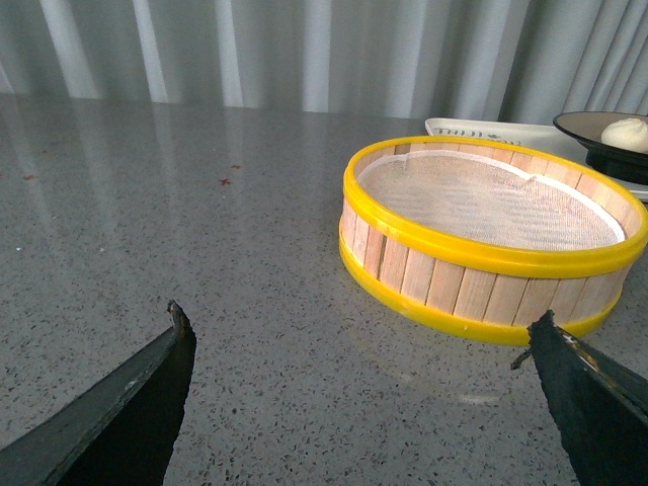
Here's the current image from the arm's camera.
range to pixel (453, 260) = 23.1 centimeters
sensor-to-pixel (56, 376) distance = 21.6 centimeters
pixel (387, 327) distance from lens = 25.9 centimeters
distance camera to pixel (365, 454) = 18.5 centimeters
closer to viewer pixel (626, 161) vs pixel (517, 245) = Pixel (517, 245)
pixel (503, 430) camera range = 19.8 centimeters
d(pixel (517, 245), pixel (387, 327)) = 12.4 centimeters
